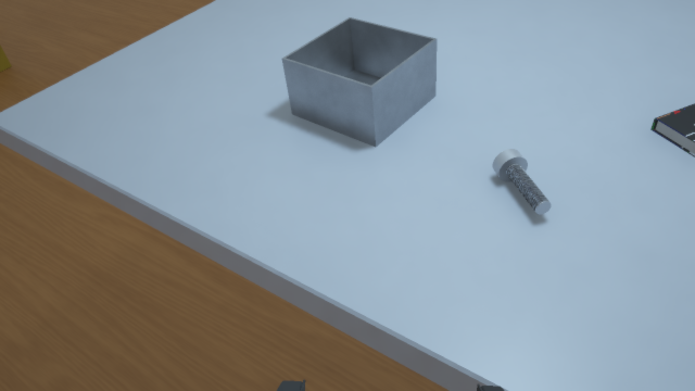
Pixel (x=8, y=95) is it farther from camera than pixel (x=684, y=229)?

Yes

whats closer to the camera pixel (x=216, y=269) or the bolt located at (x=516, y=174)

bolt located at (x=516, y=174)

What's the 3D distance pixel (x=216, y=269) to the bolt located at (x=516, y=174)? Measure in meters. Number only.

1.288

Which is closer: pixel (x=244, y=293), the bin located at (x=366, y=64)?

bin located at (x=366, y=64)

